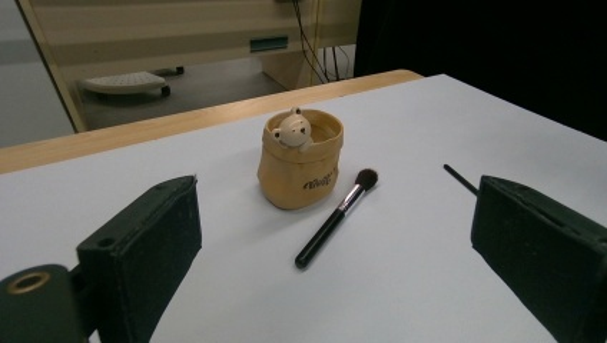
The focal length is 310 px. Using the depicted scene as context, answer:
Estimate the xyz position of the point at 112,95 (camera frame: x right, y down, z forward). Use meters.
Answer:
(-1.109, -0.442, 1.783)

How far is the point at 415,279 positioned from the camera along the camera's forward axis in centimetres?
26.3

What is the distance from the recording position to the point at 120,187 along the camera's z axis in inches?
12.74

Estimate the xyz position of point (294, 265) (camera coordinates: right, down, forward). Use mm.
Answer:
(-9, 80, 265)

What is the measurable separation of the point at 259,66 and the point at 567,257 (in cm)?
242.5

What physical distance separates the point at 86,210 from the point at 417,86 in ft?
1.884

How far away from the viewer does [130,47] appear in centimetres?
123.2

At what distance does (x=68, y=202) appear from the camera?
0.994 ft

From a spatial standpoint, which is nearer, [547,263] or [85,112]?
[547,263]

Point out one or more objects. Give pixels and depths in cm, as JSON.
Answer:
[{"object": "black-handled makeup brush", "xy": [337, 217], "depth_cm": 30.0}]

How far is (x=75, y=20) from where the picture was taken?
1087 millimetres

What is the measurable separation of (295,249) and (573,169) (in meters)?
0.401

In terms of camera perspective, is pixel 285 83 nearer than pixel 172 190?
No

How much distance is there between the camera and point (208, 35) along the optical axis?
1372 mm

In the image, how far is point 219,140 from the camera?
40.8 cm

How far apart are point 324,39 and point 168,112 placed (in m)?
0.943

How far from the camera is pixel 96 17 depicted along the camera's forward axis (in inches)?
43.88

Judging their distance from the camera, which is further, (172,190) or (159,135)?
(159,135)
